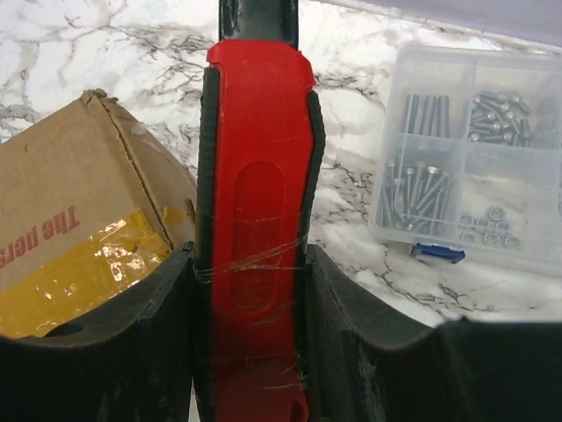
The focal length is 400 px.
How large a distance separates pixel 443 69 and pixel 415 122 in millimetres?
40

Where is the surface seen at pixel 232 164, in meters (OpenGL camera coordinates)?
(-0.012, 0.012, -0.098)

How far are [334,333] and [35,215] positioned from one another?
14.2 cm

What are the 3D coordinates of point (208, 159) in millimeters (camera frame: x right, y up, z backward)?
(-18, 13, -98)

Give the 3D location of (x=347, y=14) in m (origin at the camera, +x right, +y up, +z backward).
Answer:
(0.057, 0.169, -0.338)

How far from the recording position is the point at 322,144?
10.1 cm

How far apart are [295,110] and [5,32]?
17.98 inches

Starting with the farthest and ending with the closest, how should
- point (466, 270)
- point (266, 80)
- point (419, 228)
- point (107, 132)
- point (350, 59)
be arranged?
1. point (350, 59)
2. point (466, 270)
3. point (419, 228)
4. point (107, 132)
5. point (266, 80)

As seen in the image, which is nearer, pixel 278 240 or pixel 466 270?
pixel 278 240

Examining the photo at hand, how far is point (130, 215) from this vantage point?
0.491 feet

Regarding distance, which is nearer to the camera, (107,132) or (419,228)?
(107,132)

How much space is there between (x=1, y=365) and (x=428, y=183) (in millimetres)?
239

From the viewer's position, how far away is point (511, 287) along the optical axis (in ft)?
0.84

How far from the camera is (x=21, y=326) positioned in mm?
146

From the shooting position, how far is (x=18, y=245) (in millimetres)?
156

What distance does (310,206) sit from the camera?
107 mm

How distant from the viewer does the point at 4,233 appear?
6.26 inches

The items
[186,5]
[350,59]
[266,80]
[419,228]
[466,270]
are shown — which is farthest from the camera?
[186,5]

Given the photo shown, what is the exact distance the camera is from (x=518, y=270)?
0.843 feet

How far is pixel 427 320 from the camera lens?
25.8cm

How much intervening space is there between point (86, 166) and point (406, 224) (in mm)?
176

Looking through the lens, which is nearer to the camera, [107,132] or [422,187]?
[107,132]

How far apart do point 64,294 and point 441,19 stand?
1.093 feet
